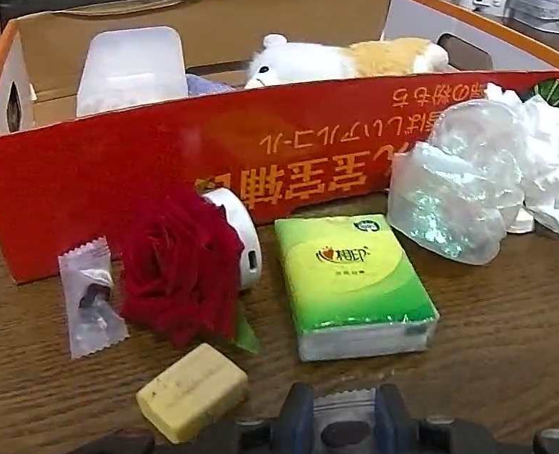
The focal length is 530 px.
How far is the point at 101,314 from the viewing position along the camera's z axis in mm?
195

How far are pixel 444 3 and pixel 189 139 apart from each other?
0.285 m

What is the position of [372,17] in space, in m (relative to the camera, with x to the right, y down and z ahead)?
(0.080, -0.192, 0.456)

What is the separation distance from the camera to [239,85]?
40.7 centimetres

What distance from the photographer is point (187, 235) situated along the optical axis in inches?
7.24

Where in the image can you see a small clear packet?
(345,435)

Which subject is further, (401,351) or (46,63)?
(46,63)

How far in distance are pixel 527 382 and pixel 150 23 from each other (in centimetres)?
35.8

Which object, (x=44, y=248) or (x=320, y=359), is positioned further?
(x=44, y=248)

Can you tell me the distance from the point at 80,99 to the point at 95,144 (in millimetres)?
109

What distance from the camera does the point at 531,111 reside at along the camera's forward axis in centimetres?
23.8

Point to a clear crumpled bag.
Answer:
(456,189)

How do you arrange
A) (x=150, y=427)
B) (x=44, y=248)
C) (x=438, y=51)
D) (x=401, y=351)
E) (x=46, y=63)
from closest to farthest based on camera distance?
(x=150, y=427)
(x=401, y=351)
(x=44, y=248)
(x=438, y=51)
(x=46, y=63)

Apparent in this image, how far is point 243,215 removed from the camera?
195mm

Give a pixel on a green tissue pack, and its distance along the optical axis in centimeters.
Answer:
(352, 289), 19.0 centimeters

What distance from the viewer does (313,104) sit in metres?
0.222

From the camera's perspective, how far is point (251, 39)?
0.428 metres

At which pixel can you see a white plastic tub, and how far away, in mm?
(132, 71), 297 mm

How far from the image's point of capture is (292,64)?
31.8cm

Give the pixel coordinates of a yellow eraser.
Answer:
[193, 392]

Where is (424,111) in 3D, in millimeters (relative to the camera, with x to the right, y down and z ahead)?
(69, -57, 247)

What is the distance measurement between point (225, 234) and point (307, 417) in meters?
0.085

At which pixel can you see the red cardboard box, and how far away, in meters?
(149, 160), 0.208 meters
